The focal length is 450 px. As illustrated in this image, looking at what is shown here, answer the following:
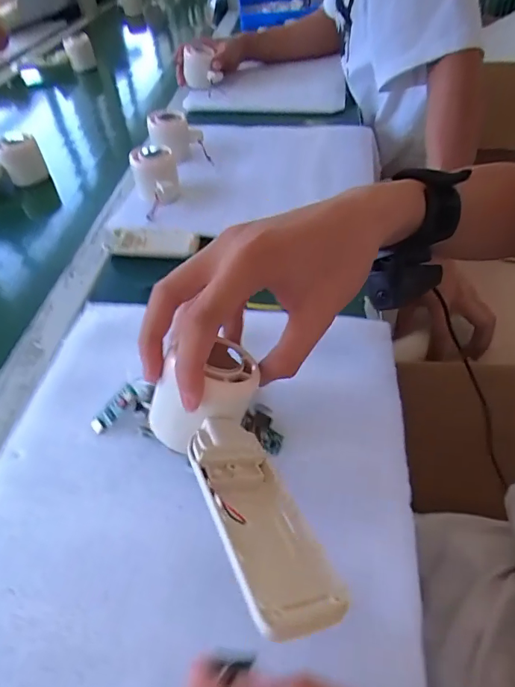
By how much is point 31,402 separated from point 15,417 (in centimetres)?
2.6

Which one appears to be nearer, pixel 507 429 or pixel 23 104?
pixel 507 429

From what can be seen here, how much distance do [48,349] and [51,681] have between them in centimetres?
26.8

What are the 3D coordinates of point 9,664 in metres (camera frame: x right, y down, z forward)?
(-0.125, 0.161, 0.224)

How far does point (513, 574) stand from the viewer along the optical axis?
0.359m

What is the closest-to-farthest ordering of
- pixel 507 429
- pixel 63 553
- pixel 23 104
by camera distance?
pixel 63 553
pixel 507 429
pixel 23 104

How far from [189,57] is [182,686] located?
35.94 inches

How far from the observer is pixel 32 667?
22.4 centimetres

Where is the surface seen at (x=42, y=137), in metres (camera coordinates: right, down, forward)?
(-0.613, -0.586, 1.270)

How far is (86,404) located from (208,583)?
0.535ft

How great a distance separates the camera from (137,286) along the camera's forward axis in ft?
1.535

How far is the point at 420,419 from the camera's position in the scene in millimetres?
509

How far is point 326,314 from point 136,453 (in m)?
0.158

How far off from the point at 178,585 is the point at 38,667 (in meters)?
0.076

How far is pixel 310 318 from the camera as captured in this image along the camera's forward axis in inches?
10.07

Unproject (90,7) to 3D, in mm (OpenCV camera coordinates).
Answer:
(-522, -1052, 1396)

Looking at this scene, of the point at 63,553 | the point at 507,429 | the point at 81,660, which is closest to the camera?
the point at 81,660

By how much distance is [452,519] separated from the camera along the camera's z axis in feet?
1.509

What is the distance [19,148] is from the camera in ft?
2.014

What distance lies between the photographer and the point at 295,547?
199 millimetres

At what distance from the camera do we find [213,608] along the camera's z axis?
234 millimetres

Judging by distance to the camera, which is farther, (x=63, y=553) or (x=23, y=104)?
(x=23, y=104)

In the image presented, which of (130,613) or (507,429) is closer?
(130,613)
